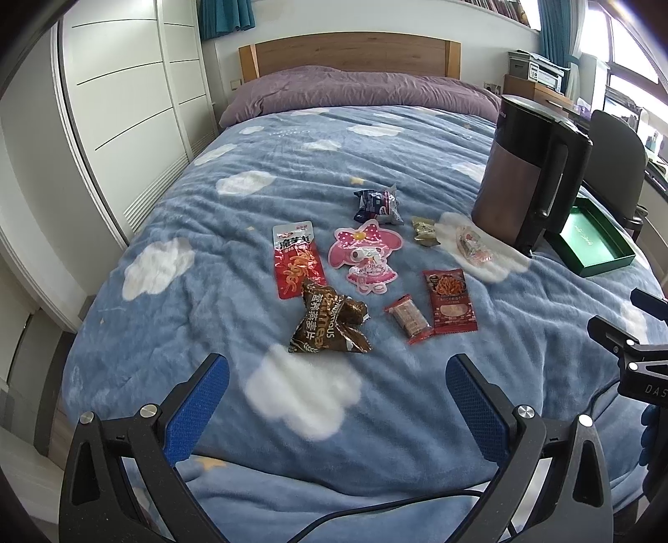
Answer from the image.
**Question:** Distance from the spot at x=251, y=447 to the spot at x=390, y=262, in cm?
**Answer:** about 27.6 centimetres

**Question:** Please tell me the depth of the spot at x=324, y=108 as seen from the camera. Report lengths in cm.
**Answer:** about 101.2 centimetres

**Question:** checking depth order, the spot at x=433, y=396 or the spot at x=234, y=79 nearer the camera?
**Answer:** the spot at x=433, y=396

